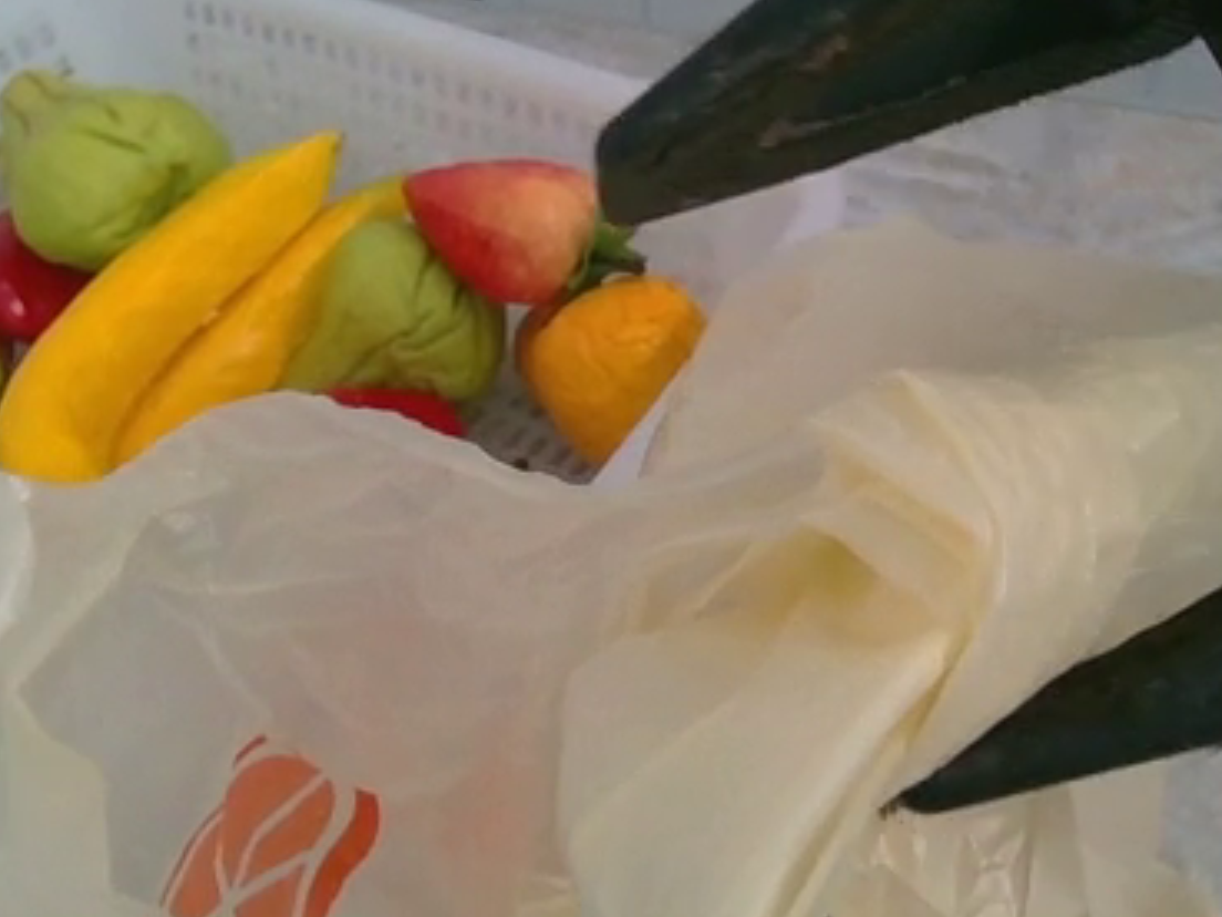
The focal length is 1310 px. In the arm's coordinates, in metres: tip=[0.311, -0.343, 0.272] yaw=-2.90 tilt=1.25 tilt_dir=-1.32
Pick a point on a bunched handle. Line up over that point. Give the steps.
Bunched handle: at (722, 742)
Going straight down, the gripper lands at: (701, 863)
Gap right in the picture ~ 0.003 m
Gap up in the picture ~ 0.002 m
Picture right, in the arm's axes = (cos(yaw), sin(yaw)) = (cos(-2.90), sin(-2.90)) = (-0.971, -0.239)
Picture up, in the arm's axes = (-sin(yaw), cos(yaw)) = (0.239, -0.971)
Move = gap right * picture right + gap up * picture up = 0.003 * (-0.971, -0.239) + 0.002 * (0.239, -0.971) = (-0.002, -0.003) m
Goal = tip + move = (0.311, -0.343) + (-0.002, -0.003) = (0.309, -0.346) m
Distance to move = sqrt((-0.002)**2 + (-0.003)**2) = 0.004 m
Already lined up (within 0.02 m)? 0.004 < 0.02, so yes
